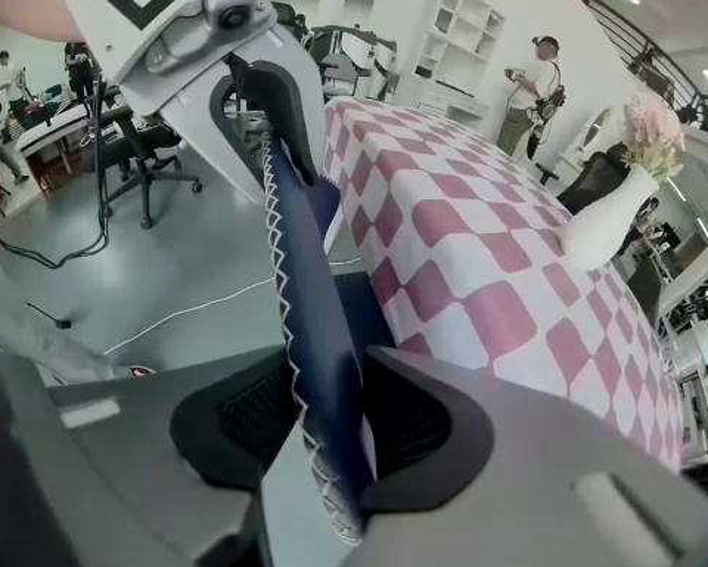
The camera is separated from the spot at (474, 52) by 62in.
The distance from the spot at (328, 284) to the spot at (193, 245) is 45in.
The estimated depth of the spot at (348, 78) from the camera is 66in.
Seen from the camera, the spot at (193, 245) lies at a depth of 36in.
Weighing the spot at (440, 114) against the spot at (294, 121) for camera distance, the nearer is the spot at (294, 121).
